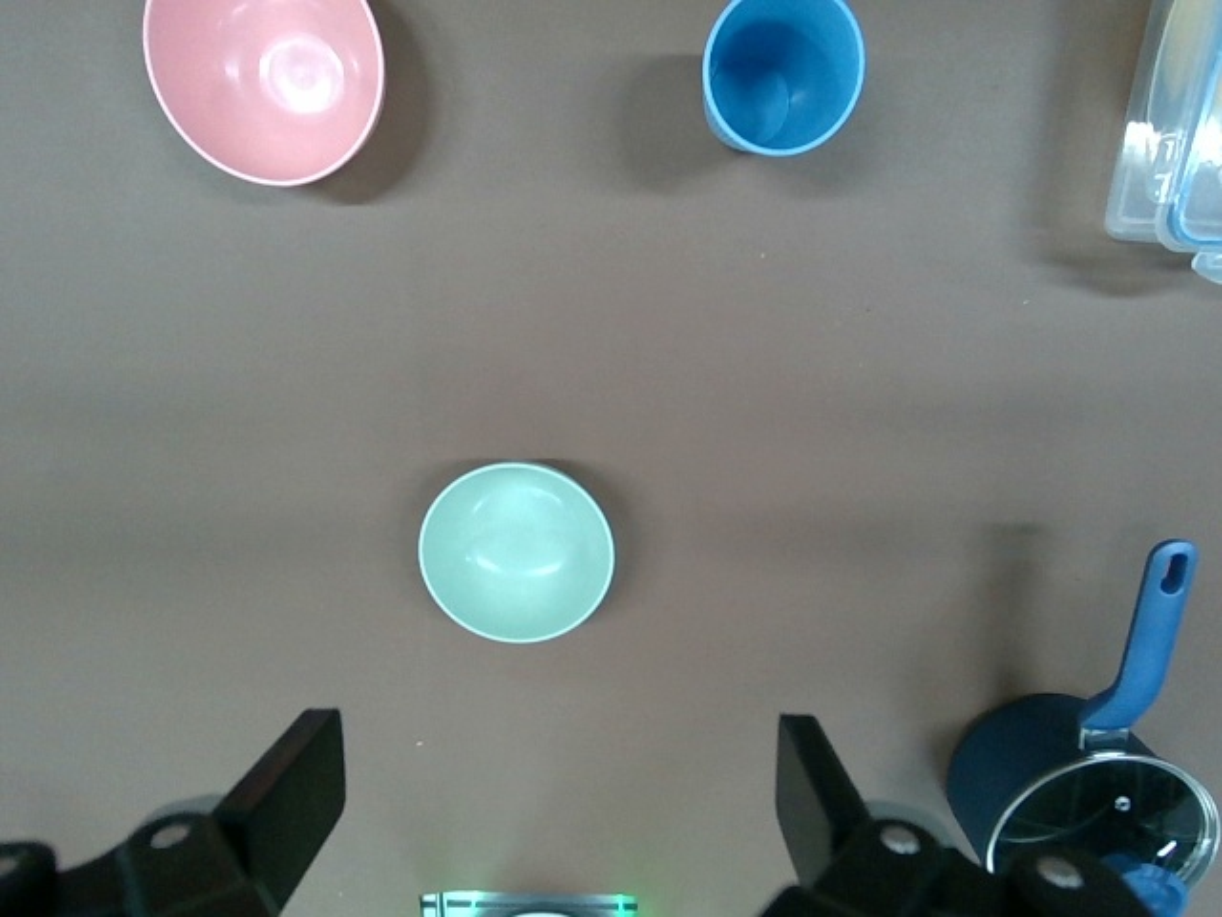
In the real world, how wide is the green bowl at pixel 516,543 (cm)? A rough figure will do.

about 14 centimeters

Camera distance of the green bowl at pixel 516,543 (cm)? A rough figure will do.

about 56 centimeters

